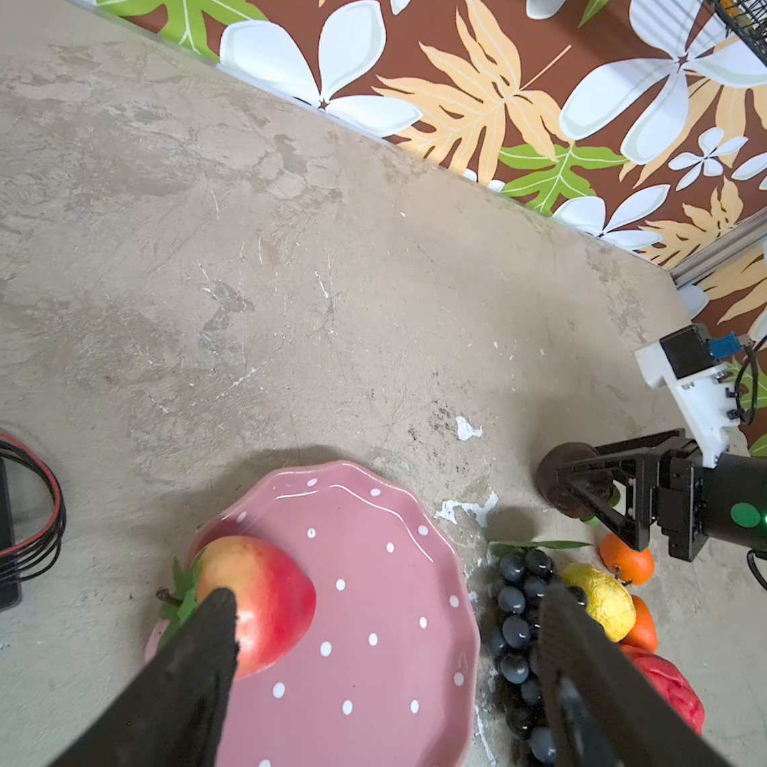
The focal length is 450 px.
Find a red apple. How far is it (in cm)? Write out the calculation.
Location: (242, 564)
Endpoints: (225, 536), (286, 652)
Span in pixels = sqrt((286 - 225)^2 + (652 - 536)^2) = 131 px
Physical span ≈ 6.0 cm
Depth = focal length * physical span / span in pixels = 450 * 6.0 / 131 = 20.6 cm
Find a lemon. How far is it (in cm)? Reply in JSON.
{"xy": [613, 611], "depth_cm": 33.4}
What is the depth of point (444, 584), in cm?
31.2
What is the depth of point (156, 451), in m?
0.269
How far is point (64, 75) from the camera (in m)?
0.347
